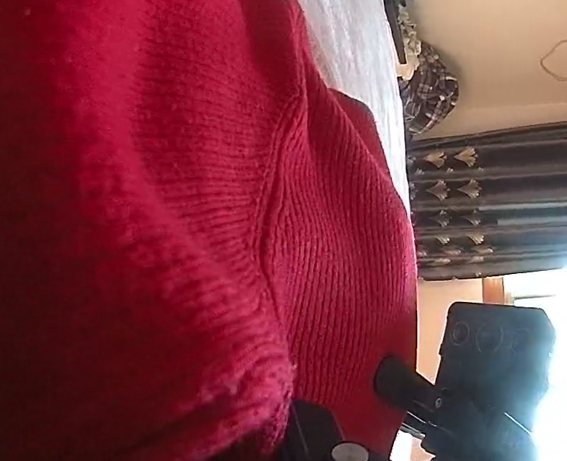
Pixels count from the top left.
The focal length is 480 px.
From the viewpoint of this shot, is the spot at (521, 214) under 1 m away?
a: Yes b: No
b
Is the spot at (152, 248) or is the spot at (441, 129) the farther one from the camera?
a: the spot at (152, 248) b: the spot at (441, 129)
b
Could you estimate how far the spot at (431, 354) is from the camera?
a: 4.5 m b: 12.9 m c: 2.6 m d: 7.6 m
c
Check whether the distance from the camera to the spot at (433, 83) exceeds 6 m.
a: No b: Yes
a
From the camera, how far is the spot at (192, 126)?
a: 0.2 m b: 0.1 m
b
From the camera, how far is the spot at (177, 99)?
0.1 m
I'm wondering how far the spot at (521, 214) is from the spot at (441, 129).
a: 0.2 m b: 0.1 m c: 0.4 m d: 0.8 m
d
